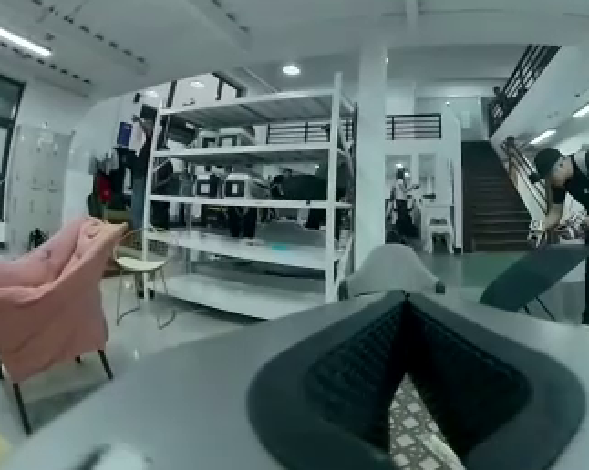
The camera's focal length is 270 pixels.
distance camera point [314, 24]
2.38 metres
In this photo, does point [279, 44] lie less than 1 metre from the point the shot was taken from?
no
Compute the depth of point [201, 2] in camera coordinates.
2.13 metres
Distance, point [314, 24] to point [334, 275]?
2.48 metres
